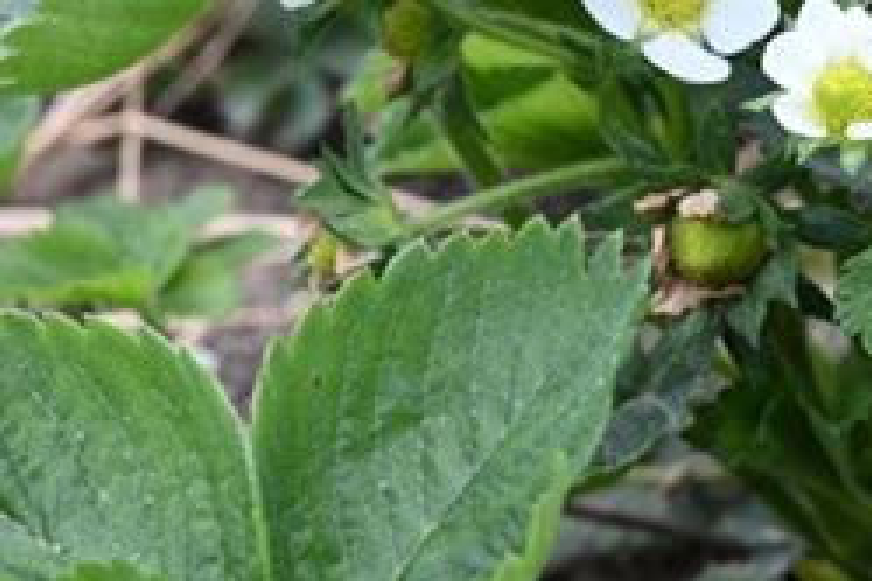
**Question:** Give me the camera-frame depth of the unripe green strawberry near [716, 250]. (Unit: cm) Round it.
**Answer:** 48 cm

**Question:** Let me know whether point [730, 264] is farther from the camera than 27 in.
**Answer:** nope

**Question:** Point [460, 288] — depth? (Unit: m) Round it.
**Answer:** 0.47 m

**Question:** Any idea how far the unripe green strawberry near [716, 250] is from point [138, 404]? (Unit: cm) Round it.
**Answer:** 7 cm

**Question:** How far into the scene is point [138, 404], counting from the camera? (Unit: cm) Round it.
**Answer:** 47 cm

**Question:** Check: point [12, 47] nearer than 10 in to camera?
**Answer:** nope

